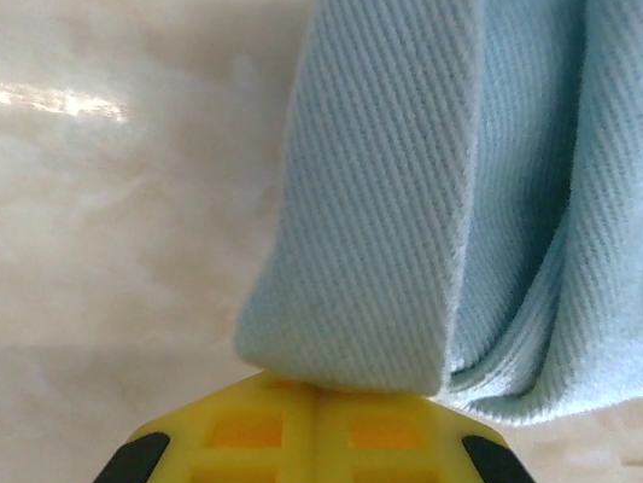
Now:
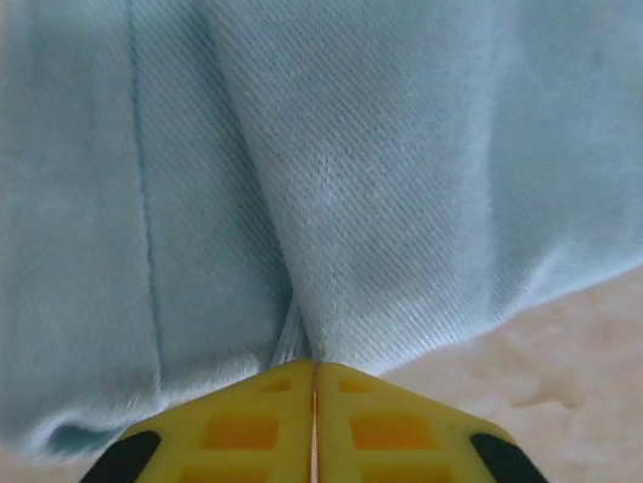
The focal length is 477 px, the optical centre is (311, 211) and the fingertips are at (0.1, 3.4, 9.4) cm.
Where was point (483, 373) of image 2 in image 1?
[607, 420]
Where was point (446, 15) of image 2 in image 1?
out of view
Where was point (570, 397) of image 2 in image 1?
out of view
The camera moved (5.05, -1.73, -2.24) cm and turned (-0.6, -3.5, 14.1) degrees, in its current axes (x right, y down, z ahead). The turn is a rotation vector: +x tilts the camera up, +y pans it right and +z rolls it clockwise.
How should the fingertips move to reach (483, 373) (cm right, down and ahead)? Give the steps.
Match in image 1: (607, 420)
Lens distortion: small
Without the rotation = (607, 420) rotated by (0.6, 3.5, -14.1) degrees = (692, 338)
Disparity in x = 692 - 483 = 209 px
Pixels from centre = 692 - 311 = 381 px
Depth = (focal length * move right - pixels from centre * move ahead) / disparity = (477 * 5.05 - 381 * (-2.24)) / 209 = (2408.85 - (-853.44)) / 209 = 3262.29 / 209 = 15.6 cm
Right of the camera = (x - centre x) * depth / focal length = (483 - 311) * 15.6 / 477 = 5.6 cm
Down from the camera = (y - centre y) * depth / focal length = (373 - 211) * 15.6 / 477 = 5.3 cm
Offset = (right, down, depth) - fingertips = (5.6, 5.3, 15.6) - (0.1, 3.4, 9.4) = (5.5, 1.9, 6.2) cm
Between the fingers? no
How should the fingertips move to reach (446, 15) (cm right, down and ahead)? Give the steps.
Match in image 1: out of view, so can't triangulate
Estimated depth: about 11.3 cm
Right of the camera = (x - centre x) * depth / focal length = (446 - 311) * 11.3 / 477 = 3.2 cm
Down from the camera = (y - centre y) * depth / focal length = (15 - 211) * 11.3 / 477 = -4.6 cm
Offset = (right, down, depth) - fingertips = (3.2, -4.6, 11.3) - (0.1, 3.4, 9.4) = (3.1, -8.0, 1.9) cm
Between the fingers? no
